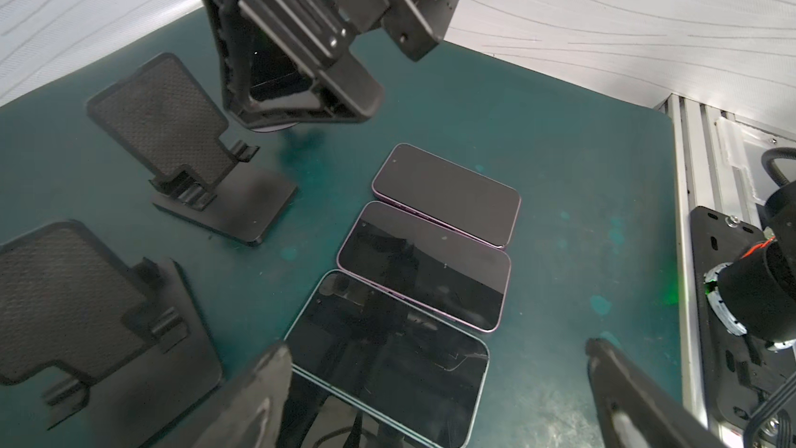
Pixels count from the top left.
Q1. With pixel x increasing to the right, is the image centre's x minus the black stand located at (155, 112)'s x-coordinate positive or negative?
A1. positive

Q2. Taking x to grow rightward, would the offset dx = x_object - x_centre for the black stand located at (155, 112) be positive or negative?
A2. negative

